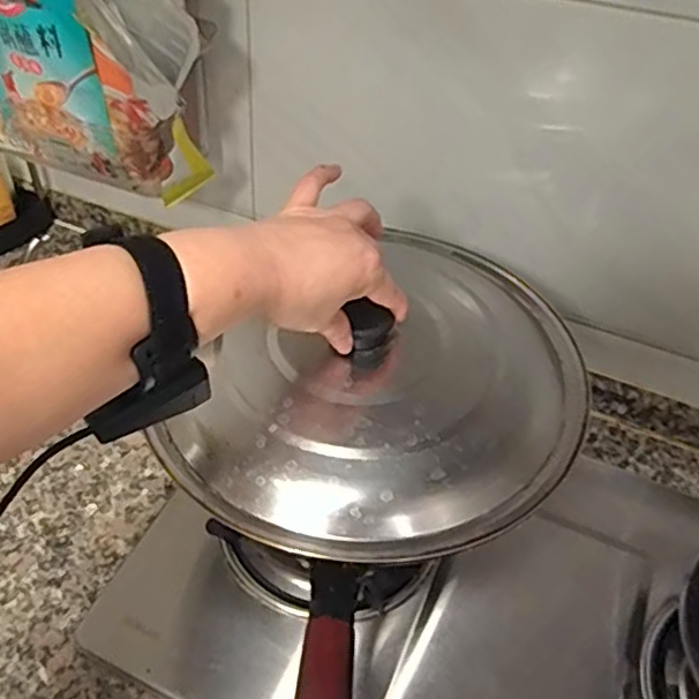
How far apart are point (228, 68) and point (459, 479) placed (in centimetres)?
52.1

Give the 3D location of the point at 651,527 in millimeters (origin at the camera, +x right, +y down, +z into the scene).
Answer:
(349, 212, 859)

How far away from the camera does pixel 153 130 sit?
0.680m

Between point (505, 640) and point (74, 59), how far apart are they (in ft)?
2.162

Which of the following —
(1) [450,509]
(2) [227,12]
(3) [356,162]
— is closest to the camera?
(1) [450,509]

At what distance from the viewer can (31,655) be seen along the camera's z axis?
57.3cm

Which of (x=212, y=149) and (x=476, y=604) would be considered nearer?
(x=476, y=604)

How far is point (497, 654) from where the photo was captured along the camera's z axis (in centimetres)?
61.4

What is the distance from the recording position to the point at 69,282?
29.5cm

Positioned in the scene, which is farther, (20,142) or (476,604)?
(20,142)

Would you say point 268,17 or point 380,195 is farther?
point 380,195

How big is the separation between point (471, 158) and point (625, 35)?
168 mm

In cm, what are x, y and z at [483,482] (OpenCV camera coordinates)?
(8.2, 8.5, 44.9)

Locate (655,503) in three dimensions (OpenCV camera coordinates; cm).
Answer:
(35.5, 18.4, 86.4)

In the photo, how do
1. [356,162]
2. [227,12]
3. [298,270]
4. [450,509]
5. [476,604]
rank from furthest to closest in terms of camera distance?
[356,162] > [227,12] > [476,604] > [450,509] > [298,270]

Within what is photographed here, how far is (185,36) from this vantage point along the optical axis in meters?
0.621

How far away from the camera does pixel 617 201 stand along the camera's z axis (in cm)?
70.8

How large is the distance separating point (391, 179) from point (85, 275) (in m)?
0.529

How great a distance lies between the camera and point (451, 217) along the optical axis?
2.543ft

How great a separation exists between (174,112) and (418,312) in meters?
0.318

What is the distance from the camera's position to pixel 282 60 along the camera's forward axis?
738mm

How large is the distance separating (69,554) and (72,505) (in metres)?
0.056

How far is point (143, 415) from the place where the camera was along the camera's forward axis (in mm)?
369
